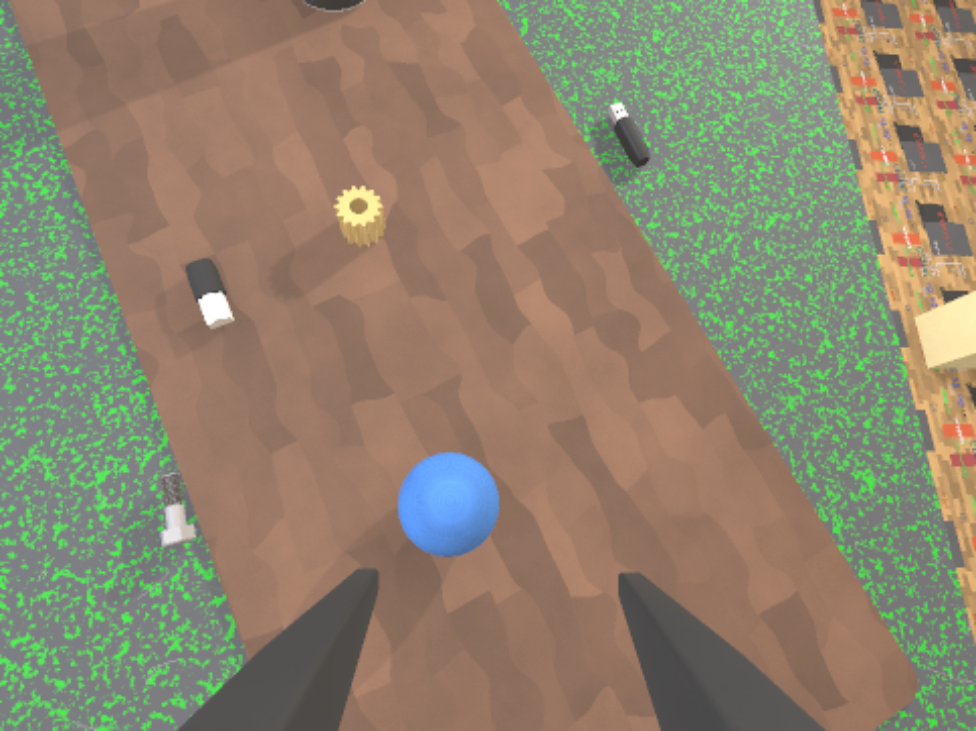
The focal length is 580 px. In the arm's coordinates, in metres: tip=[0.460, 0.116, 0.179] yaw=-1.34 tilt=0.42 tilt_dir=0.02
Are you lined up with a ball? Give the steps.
Ball: pixel (449, 503)
Spot straight below the gripper: (466, 556)
Gap right in the picture ≈ -0.010 m
Gap up in the picture ≈ 0.022 m
Picture right, in the arm's axes = (cos(yaw), sin(yaw)) = (cos(-1.34), sin(-1.34)) = (0.229, -0.973)
Picture up, in the arm's axes = (-sin(yaw), cos(yaw)) = (0.973, 0.229)
Move = gap right * picture right + gap up * picture up = -0.010 * (0.229, -0.973) + 0.022 * (0.973, 0.229) = (0.019, 0.015) m
Target = tip + move = (0.460, 0.116) + (0.019, 0.015) = (0.479, 0.131) m
Length of the move = sqrt(0.019^2 + 0.015^2) = 0.024 m
Lined up (within 0.02 m)? 0.024 >= 0.02, so no
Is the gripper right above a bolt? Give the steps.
Bolt: pixel (174, 513)
Spot straight below the gripper: (466, 556)
Gap right in the picture ≈ -0.134 m
Gap up in the picture ≈ 0.017 m
Picture right, in the arm's axes = (cos(yaw), sin(yaw)) = (cos(-1.34), sin(-1.34)) = (0.229, -0.973)
Picture up, in the arm's axes = (-sin(yaw), cos(yaw)) = (0.973, 0.229)
Move = gap right * picture right + gap up * picture up = -0.134 * (0.229, -0.973) + 0.017 * (0.973, 0.229) = (-0.014, 0.134) m
Target = tip + move = (0.460, 0.116) + (-0.014, 0.134) = (0.446, 0.250) m
Length of the move = sqrt((-0.014)^2 + 0.134^2) = 0.135 m
Lined up (within 0.02 m)? 0.135 >= 0.02, so no
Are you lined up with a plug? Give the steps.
Plug: pixel (209, 291)
Spot straight below the gripper: (466, 556)
Gap right in the picture ≈ -0.135 m
Gap up in the picture ≈ 0.125 m
Picture right, in the arm's axes = (cos(yaw), sin(yaw)) = (cos(-1.34), sin(-1.34)) = (0.229, -0.973)
Picture up, in the arm's axes = (-sin(yaw), cos(yaw)) = (0.973, 0.229)
Move = gap right * picture right + gap up * picture up = -0.135 * (0.229, -0.973) + 0.125 * (0.973, 0.229) = (0.091, 0.160) m
Target = tip + move = (0.460, 0.116) + (0.091, 0.160) = (0.551, 0.276) m
Length of the move = sqrt(0.091^2 + 0.160^2) = 0.184 m
Lined up (within 0.02 m)? 0.184 >= 0.02, so no
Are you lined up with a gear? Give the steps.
Gear: pixel (360, 225)
Spot straight below the gripper: (466, 556)
Gap right in the picture ≈ -0.062 m
Gap up in the picture ≈ 0.164 m
Picture right, in the arm's axes = (cos(yaw), sin(yaw)) = (cos(-1.34), sin(-1.34)) = (0.229, -0.973)
Picture up, in the arm's axes = (-sin(yaw), cos(yaw)) = (0.973, 0.229)
Move = gap right * picture right + gap up * picture up = -0.062 * (0.229, -0.973) + 0.164 * (0.973, 0.229) = (0.145, 0.098) m
Target = tip + move = (0.460, 0.116) + (0.145, 0.098) = (0.605, 0.214) m
Length of the move = sqrt(0.145^2 + 0.098^2) = 0.175 m
Lined up (within 0.02 m)? 0.175 >= 0.02, so no
